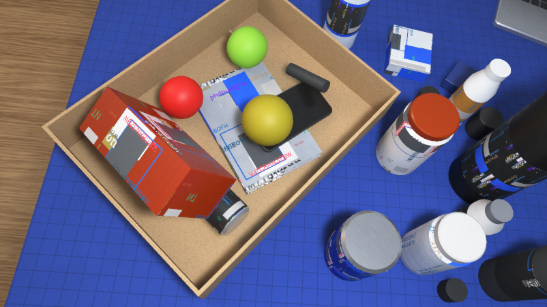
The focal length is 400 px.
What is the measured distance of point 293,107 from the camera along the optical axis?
0.617 m

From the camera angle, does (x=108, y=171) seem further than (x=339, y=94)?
No

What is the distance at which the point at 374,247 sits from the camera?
18.04 inches

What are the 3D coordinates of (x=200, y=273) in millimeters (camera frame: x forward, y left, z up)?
(534, 98, -161)

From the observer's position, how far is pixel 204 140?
61.0 cm

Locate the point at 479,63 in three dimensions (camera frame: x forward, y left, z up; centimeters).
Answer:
(71.6, -37.8, 16.5)

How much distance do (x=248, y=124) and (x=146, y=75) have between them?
0.635 feet

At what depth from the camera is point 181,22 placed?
0.696m

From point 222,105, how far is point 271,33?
17.8cm

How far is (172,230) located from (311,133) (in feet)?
0.836

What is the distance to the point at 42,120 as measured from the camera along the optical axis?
1448 mm

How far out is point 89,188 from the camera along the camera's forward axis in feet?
1.869

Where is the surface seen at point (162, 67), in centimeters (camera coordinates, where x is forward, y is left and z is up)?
(62.0, 17.2, 13.4)

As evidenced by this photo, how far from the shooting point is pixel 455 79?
2.192 feet

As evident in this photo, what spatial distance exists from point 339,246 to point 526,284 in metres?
0.233

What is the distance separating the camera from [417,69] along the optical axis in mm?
660

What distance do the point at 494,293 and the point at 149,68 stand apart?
1.933ft

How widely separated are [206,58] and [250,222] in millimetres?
289

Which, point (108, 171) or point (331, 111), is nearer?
point (108, 171)

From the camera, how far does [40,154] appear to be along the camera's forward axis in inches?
55.05
